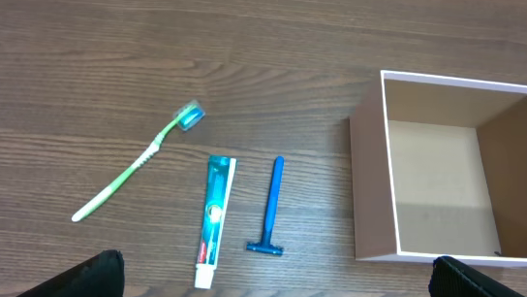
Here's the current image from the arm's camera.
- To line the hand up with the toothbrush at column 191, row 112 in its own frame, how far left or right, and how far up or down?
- left: 10.8 cm, down: 5.0 cm
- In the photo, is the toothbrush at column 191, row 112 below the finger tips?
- no
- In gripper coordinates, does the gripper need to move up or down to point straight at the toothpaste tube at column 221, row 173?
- down
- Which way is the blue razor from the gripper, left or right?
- left
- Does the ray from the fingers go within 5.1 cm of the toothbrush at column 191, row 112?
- no
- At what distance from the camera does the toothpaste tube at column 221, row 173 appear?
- 36.5 cm
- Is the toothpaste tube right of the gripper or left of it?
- left
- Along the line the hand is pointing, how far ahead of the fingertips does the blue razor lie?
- 19.2 cm
